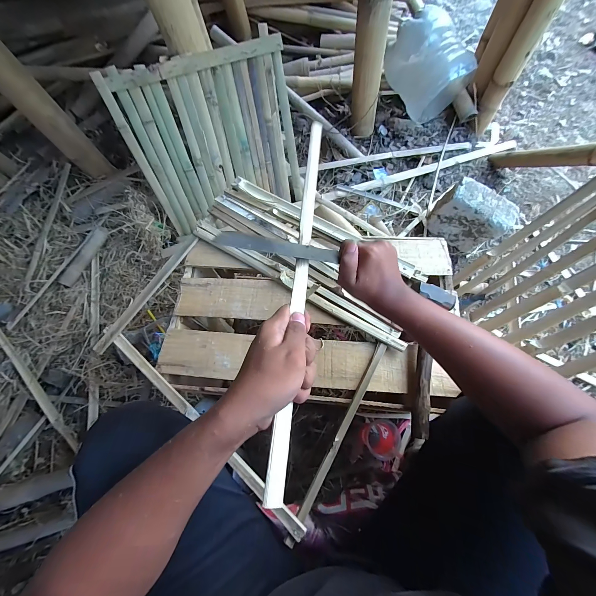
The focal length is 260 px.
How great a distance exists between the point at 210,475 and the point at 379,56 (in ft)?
3.91

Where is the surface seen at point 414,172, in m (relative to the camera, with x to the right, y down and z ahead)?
(0.456, -0.493, 1.030)

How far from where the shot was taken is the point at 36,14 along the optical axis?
1010mm

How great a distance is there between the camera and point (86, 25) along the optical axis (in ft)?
3.63

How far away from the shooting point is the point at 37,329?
866 mm

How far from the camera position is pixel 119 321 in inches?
21.08

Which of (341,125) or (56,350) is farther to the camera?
(341,125)

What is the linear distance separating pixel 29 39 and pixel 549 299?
197.3 cm

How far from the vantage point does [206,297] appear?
573 millimetres

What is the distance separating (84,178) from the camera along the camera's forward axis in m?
1.00

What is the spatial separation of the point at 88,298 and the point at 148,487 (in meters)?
0.91

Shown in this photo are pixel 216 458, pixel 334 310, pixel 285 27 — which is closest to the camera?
pixel 216 458

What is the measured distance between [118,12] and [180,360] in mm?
1605

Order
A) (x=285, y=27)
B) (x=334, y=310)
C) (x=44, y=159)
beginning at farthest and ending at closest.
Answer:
(x=285, y=27)
(x=44, y=159)
(x=334, y=310)

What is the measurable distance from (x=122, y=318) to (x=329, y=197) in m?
0.75

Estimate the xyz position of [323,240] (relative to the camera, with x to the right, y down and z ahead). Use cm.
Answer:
(5.8, -13.2, 60.1)

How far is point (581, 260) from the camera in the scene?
0.58 m

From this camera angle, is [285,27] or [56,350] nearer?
[56,350]

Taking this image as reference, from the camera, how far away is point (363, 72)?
903 mm

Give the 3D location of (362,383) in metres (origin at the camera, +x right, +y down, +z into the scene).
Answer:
(0.116, 0.154, 0.475)

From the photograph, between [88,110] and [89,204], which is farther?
[88,110]

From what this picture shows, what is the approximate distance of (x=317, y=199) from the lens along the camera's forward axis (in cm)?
92.2

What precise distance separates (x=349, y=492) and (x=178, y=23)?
1.13 meters
